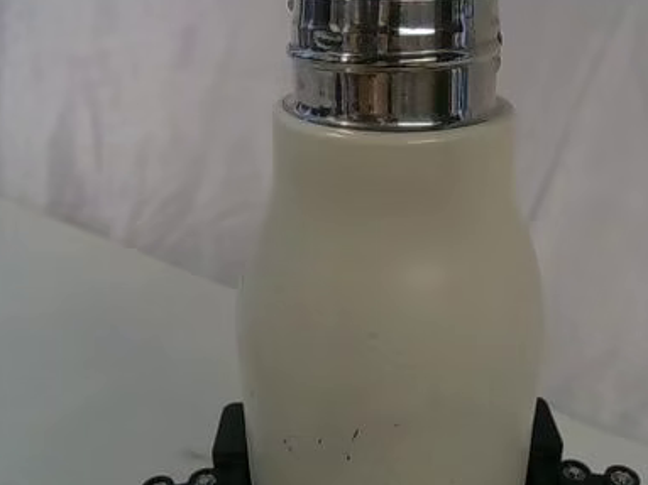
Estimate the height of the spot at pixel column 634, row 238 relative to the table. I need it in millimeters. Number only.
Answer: 113
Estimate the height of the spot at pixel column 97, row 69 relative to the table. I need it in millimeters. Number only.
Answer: 122
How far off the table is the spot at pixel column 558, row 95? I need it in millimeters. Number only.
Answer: 196
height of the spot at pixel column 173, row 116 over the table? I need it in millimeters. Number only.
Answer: 101
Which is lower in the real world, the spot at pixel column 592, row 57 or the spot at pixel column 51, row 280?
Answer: spot at pixel column 51, row 280
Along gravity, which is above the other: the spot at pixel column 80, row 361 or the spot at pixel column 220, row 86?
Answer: spot at pixel column 220, row 86
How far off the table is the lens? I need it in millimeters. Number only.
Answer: 271
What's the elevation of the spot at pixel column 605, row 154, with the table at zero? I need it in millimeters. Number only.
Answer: 165
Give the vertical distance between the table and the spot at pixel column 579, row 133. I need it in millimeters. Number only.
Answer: 175
